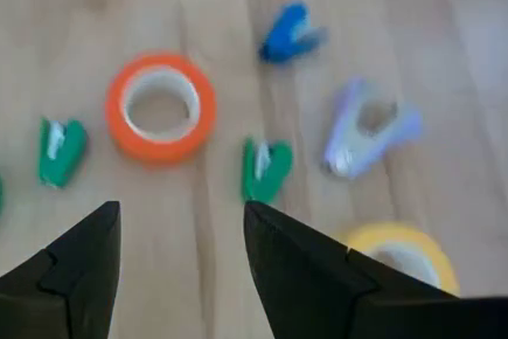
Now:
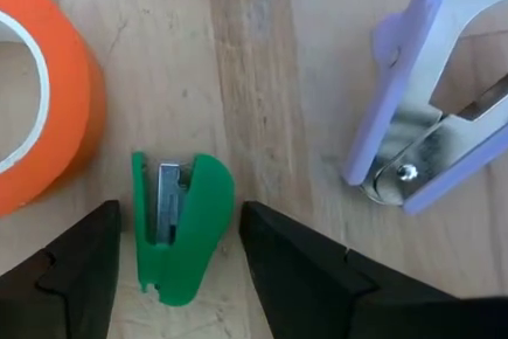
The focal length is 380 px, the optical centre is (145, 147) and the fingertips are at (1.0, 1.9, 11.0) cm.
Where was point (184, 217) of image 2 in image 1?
[268, 170]
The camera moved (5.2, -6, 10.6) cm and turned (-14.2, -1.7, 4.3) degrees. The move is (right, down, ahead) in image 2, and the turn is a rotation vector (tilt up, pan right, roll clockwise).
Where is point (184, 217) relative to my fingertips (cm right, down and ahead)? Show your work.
Match in image 1: (268, 170)
Lens distortion: small
Without the rotation = (268, 170) rotated by (14.2, 1.7, -4.3) degrees = (281, 65)
Disparity in y = 65 - 217 = -152 px
Pixels from centre = 65 - 147 = -82 px
Depth = (focal length * move down - pixels from centre * move ahead) / disparity = (380 * (-6) - (-82) * 10.6) / (-152) = (-2280 - (-869.2)) / (-152) = -1410.8 / (-152) = 9.3 cm
Right of the camera = (x - centre x) * depth / focal length = (184 - 145) * 9.3 / 380 = 1.0 cm
Down from the camera = (y - centre y) * depth / focal length = (217 - 147) * 9.3 / 380 = 1.7 cm
Offset = (right, down, depth) - fingertips = (1.0, 1.7, 9.3) - (1.0, 1.9, 11.0) = (0.0, -0.2, -1.7) cm
If I closed now, would that point be between the fingertips? yes
